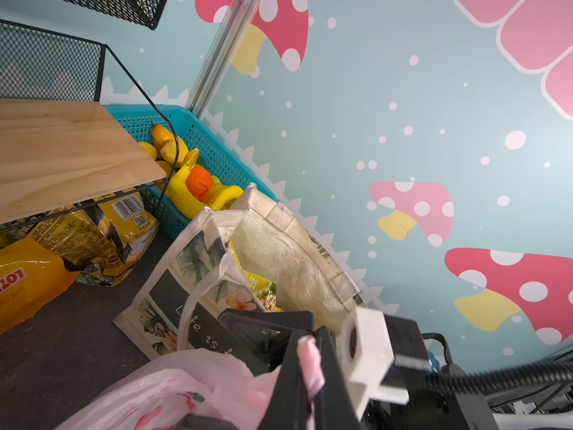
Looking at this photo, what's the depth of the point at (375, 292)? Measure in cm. Roughly 62.0 cm from the viewpoint.
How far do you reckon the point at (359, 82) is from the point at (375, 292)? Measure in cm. They're about 47.7 cm apart.
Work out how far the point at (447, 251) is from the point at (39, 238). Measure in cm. roughly 69.3 cm
